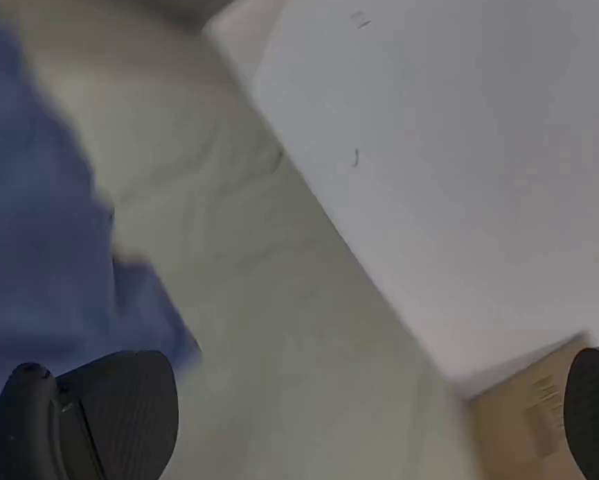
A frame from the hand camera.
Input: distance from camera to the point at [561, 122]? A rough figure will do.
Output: 92 cm, roughly.
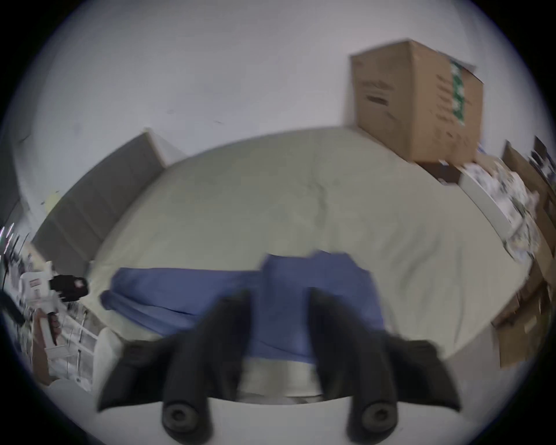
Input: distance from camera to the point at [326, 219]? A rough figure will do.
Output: 37 cm, roughly.
